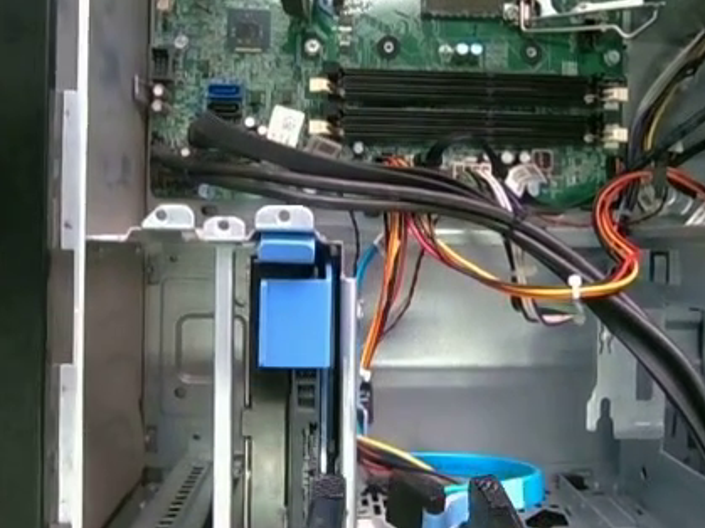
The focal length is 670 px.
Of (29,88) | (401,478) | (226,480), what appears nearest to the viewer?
(29,88)

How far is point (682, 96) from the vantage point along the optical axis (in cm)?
35.0

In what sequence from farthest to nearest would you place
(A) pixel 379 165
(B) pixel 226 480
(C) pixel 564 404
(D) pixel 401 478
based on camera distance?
(C) pixel 564 404, (A) pixel 379 165, (D) pixel 401 478, (B) pixel 226 480

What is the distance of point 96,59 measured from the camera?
0.871 ft

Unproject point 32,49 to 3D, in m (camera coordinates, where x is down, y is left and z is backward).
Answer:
(-0.058, 0.087, -0.179)

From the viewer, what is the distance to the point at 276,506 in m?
0.20

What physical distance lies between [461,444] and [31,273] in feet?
0.83

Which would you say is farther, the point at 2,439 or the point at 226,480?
the point at 226,480

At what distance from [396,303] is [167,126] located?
15.0 centimetres

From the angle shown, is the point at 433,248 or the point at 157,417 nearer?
the point at 433,248

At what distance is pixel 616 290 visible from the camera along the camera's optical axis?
263 mm

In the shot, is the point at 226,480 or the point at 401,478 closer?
the point at 226,480

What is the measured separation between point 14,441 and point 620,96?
0.976 ft

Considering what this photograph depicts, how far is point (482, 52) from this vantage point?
13.41 inches

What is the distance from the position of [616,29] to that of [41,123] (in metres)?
0.27

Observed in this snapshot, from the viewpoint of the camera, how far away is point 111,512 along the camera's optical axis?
278 mm

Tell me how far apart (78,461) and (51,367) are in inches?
1.09

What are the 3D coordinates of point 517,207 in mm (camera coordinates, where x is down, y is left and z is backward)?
(-25, -73, -294)

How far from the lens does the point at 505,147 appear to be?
337mm

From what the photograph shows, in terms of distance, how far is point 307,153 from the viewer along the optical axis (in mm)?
268

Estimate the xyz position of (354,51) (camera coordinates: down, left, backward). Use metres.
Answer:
(-0.110, -0.001, -0.339)

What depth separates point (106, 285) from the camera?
0.29m

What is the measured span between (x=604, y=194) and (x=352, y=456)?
0.609 feet
